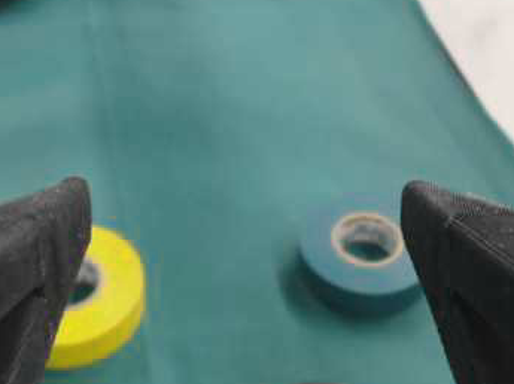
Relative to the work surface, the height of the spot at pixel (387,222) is 17 millimetres.
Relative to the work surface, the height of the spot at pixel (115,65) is 0 millimetres.
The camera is 385 millimetres above the work surface.
